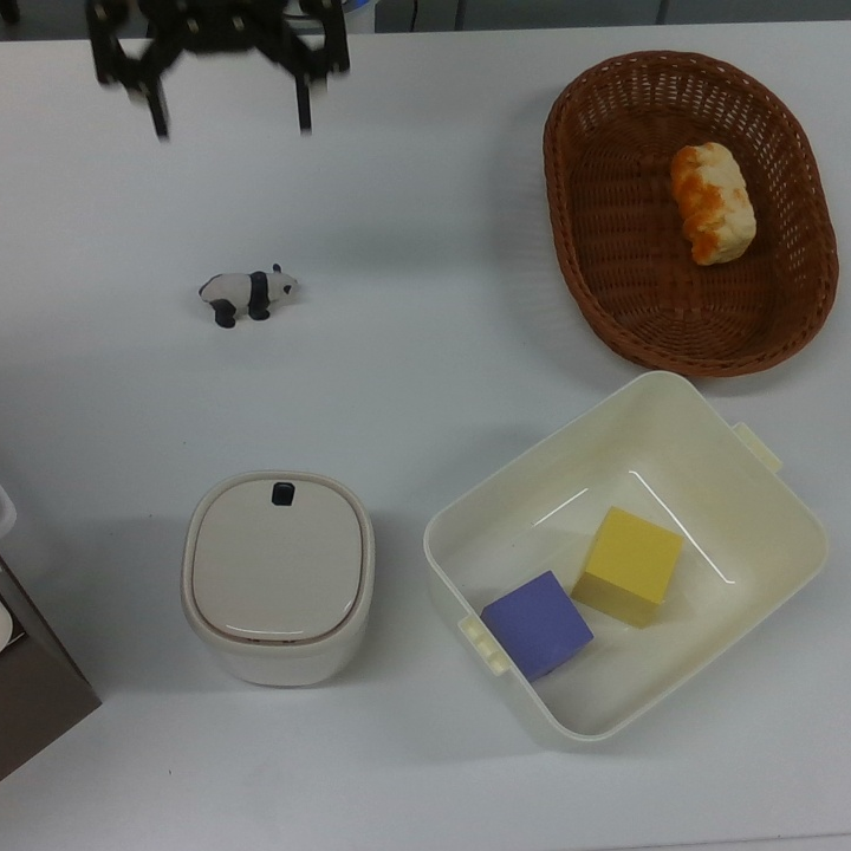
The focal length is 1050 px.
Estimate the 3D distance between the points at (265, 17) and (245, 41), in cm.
1.8
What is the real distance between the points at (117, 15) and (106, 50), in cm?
2.1
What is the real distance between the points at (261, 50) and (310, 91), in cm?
4.7
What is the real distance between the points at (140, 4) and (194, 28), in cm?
3.2
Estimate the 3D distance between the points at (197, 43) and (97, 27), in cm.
5.6
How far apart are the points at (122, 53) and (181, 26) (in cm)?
6.1
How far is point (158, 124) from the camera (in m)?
0.65
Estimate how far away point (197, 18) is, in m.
0.58
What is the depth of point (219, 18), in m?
0.59
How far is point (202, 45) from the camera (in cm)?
60.7
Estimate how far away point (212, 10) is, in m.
0.59
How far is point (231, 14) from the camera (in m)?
0.58
